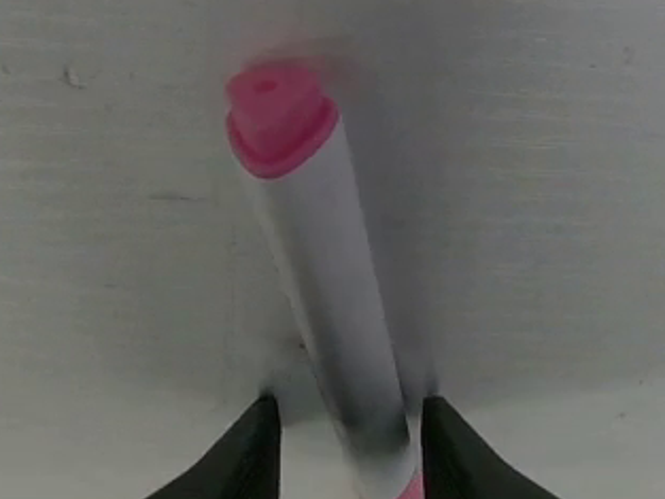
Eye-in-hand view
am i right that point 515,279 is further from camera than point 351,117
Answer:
Yes.
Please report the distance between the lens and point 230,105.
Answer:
About 9.6 cm.
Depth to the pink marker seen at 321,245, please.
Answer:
About 10.8 cm.
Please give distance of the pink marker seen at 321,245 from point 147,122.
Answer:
About 2.6 cm.
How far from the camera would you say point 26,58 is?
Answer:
About 9.3 cm.
